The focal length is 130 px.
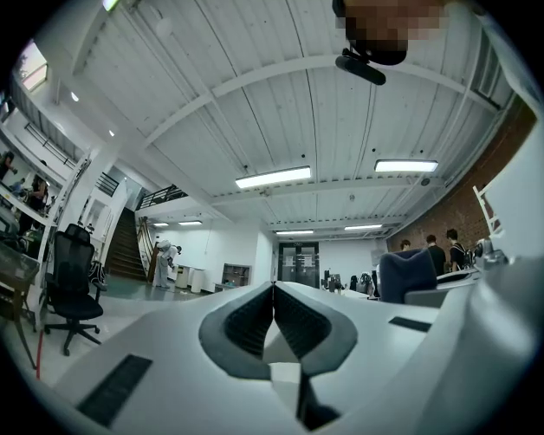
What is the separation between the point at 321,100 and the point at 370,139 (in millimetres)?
962

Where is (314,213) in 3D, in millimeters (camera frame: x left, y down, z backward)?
(-1298, -118, -3837)

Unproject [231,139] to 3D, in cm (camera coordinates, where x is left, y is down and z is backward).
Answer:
(61.5, -119.1, -177.7)

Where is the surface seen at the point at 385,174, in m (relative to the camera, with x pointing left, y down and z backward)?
(-2.259, -0.858, -2.061)

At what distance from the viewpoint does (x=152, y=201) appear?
4.788m

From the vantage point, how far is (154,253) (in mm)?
3145

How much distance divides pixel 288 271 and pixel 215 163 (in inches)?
175.25

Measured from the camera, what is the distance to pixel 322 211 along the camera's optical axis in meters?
3.653

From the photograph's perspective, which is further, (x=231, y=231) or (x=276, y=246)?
(x=276, y=246)

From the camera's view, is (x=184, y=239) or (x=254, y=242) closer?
(x=254, y=242)

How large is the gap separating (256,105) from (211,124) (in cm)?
70.8

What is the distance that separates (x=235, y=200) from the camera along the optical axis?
300.0 cm

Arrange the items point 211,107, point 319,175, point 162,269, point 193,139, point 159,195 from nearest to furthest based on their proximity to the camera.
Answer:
point 211,107 < point 193,139 < point 319,175 < point 162,269 < point 159,195

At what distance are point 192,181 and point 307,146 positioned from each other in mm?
2554

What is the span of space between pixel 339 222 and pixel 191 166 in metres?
4.415

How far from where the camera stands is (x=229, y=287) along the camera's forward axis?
3.108 metres

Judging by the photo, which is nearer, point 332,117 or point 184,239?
point 332,117

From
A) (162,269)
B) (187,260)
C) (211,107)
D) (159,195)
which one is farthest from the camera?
(159,195)

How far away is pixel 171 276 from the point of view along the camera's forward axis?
13.916 ft

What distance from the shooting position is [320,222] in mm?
4283

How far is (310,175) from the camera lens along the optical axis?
1820mm

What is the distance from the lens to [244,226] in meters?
4.142

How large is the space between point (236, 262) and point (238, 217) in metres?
1.512
